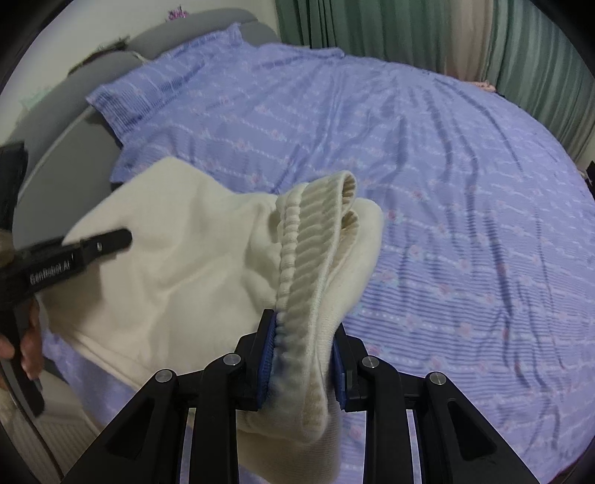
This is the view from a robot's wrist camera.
Distance of the spot at (257,379) from the lens, in millimeters?
Answer:
68 mm
Report the point-to-point distance between the spot at (251,138) and the spot at (280,315). Give it in millimeters.
Answer:
359 mm
I need to know if the spot at (430,316) is closer than 470 mm to the camera. Write 1 for yes and 0 for no.
Answer:
1
How far off is the spot at (251,138) from whoever took this picture, in millimeters?
Answer:
364 mm
Order the spot at (280,315) and the spot at (449,187) by distance to the camera: which is closest?
Answer:
The spot at (280,315)
